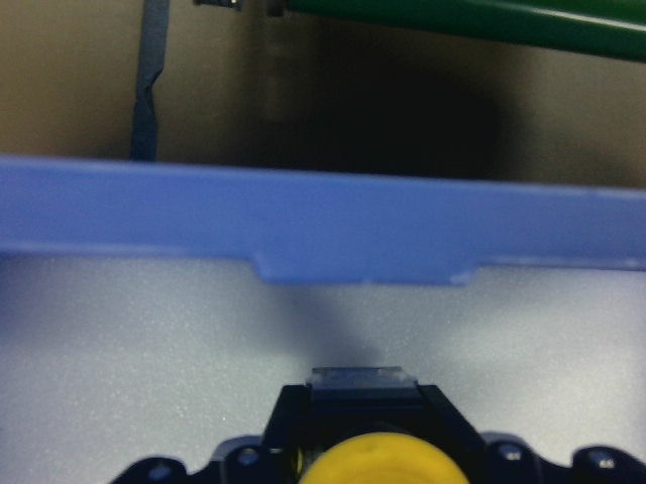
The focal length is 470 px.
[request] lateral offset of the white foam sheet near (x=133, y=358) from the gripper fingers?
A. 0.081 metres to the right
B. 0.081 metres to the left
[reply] B
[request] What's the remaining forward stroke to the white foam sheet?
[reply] 0.011 metres
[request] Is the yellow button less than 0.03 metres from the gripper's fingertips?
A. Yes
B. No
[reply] B
